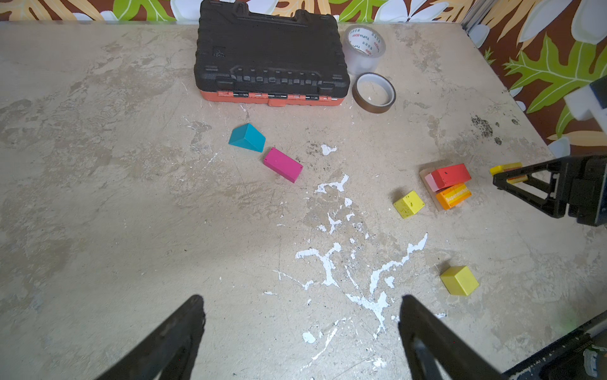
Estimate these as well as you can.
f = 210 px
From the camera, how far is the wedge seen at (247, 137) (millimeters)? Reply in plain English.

341 millimetres.

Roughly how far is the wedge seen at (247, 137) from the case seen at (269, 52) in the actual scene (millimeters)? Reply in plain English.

roughly 150 millimetres

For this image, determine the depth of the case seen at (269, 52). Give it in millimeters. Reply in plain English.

The case seen at (269, 52) sits about 371 millimetres away.

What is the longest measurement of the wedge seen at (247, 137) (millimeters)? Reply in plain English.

It comes to about 56 millimetres.

